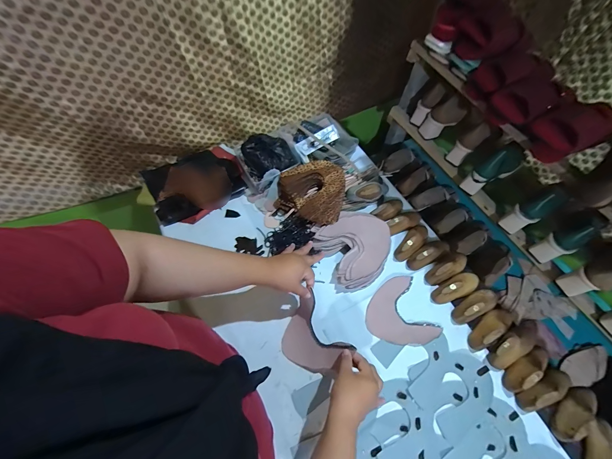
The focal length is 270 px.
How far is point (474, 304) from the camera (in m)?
0.640
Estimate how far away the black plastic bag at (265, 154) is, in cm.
79.4
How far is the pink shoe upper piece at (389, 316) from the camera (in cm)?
66.5
